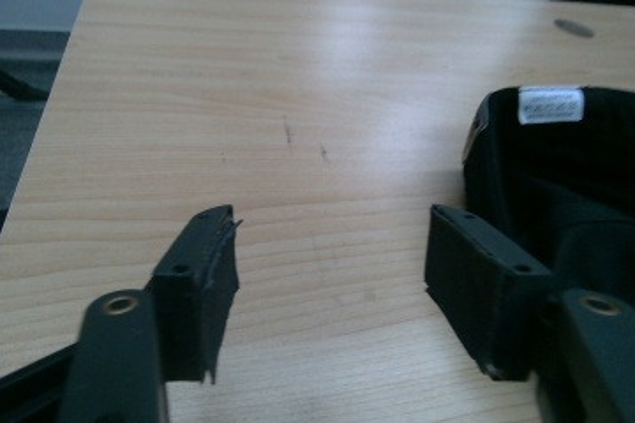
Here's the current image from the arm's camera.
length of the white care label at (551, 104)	3.2 cm
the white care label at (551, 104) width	1.9 cm
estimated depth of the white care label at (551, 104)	20.5 cm
